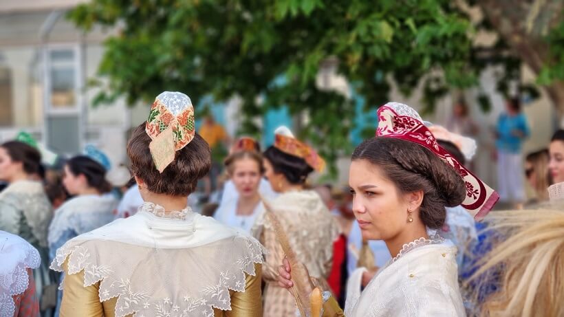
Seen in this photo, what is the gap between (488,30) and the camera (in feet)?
24.2

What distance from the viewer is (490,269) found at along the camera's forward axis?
11.2ft

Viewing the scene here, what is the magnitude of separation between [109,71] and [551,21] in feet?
13.2

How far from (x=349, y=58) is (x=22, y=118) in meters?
9.29

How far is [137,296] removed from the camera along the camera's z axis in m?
2.40

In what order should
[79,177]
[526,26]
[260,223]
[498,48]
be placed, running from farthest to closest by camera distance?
[498,48]
[526,26]
[79,177]
[260,223]

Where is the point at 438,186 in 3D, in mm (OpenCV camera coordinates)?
(528, 93, 2422)

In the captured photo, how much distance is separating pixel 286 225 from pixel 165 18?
3760 millimetres

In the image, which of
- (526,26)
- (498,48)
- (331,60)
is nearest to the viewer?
(526,26)

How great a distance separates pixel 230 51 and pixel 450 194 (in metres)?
4.87

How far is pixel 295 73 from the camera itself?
5.74 meters

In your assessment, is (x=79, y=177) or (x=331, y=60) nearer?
(x=79, y=177)

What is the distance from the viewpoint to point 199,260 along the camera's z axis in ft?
8.19

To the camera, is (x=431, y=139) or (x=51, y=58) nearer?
(x=431, y=139)

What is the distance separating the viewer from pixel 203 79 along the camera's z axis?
23.1 ft

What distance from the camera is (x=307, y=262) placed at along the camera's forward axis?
4.20m

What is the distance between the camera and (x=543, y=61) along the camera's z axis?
5.88m

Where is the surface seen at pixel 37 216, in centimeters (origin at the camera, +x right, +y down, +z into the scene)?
(-156, 37, 458)

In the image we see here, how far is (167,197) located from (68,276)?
0.42 metres

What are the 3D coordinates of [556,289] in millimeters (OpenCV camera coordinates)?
(1077, 513, 2820)

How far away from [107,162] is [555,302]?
3505mm

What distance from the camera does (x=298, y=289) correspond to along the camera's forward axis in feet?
8.30

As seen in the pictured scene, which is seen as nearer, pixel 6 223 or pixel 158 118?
pixel 158 118
